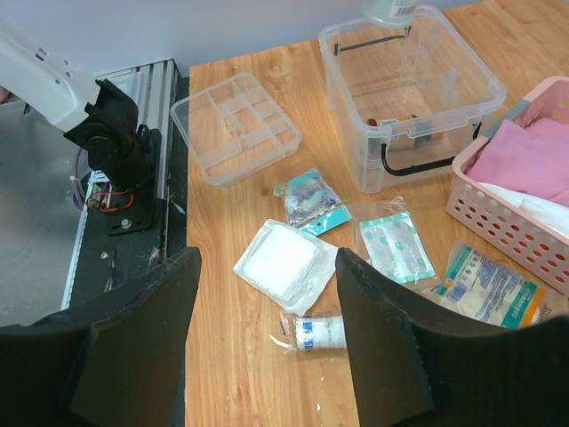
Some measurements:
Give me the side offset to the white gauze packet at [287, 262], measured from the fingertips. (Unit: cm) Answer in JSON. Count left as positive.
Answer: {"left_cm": -1.3}
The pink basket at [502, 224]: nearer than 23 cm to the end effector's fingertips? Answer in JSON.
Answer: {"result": false}
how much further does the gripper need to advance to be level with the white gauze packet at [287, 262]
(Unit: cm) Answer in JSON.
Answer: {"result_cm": 13.8}
